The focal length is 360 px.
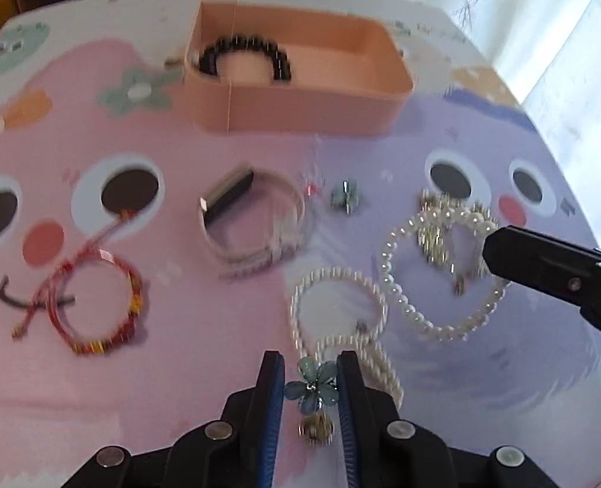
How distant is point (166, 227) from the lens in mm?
218

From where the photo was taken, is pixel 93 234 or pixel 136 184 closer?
pixel 93 234

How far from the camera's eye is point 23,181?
212 mm

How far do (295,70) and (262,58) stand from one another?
3.3 centimetres

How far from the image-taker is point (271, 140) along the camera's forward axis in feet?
0.870

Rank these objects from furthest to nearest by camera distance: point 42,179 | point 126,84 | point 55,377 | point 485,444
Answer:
point 126,84
point 42,179
point 485,444
point 55,377

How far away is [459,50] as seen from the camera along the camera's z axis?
0.412 m

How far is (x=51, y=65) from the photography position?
27.2cm

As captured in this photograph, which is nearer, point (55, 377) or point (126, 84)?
point (55, 377)

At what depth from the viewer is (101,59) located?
0.928 feet

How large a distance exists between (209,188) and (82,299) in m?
0.110

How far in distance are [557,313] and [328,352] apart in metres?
0.208

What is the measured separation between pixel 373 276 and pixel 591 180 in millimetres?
302

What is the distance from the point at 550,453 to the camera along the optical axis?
0.625ft

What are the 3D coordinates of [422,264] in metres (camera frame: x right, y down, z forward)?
(0.085, 0.014, 0.240)

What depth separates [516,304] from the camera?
0.241 metres

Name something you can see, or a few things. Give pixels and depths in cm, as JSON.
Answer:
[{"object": "tray", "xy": [296, 88], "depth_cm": 23.2}, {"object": "flower", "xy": [314, 390], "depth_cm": 12.4}]

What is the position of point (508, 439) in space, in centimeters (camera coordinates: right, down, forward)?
(14.4, 13.4, 19.2)
